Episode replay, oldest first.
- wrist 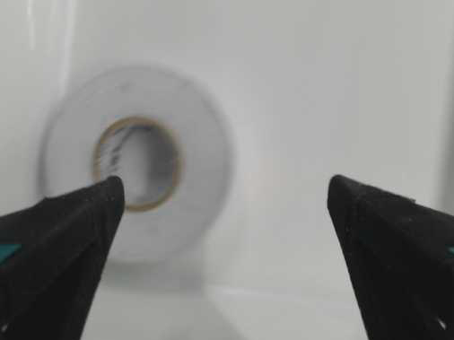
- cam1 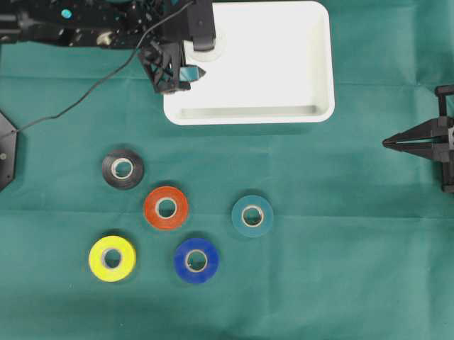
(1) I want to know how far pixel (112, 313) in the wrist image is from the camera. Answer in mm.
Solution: 235
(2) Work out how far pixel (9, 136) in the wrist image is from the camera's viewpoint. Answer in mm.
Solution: 230
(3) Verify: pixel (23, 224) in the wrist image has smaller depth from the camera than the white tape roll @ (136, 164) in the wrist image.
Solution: Yes
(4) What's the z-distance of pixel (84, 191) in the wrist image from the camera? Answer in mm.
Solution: 146
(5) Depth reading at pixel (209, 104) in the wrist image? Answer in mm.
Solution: 213
